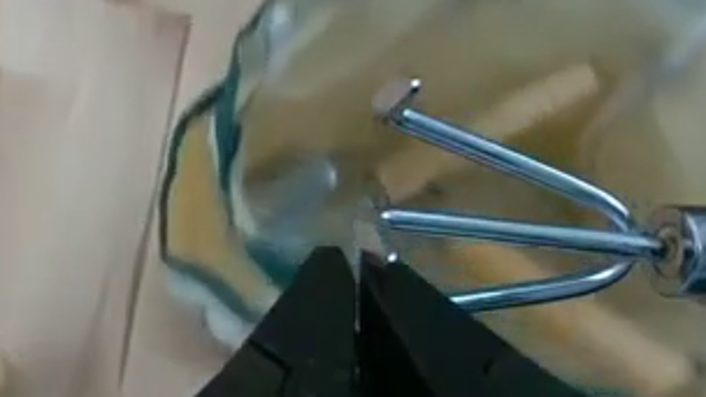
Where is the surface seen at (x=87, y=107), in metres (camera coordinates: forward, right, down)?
(0.331, -0.121, -0.041)

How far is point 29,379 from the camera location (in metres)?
0.295

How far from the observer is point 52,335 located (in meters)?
0.302

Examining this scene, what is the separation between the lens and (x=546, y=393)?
0.224 ft

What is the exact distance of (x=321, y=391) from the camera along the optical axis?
6.7 cm

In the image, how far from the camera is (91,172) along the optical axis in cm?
32.4

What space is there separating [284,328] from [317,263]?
0.072 feet

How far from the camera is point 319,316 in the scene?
83 mm

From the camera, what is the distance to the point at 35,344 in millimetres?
299

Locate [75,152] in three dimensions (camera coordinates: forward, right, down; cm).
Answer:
(32.4, -12.4, -2.1)

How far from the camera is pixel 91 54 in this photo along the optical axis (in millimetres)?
338

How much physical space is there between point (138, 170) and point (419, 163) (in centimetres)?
13.1

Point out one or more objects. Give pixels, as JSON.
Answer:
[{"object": "hand fork", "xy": [558, 233]}]

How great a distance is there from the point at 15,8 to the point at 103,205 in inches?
4.15
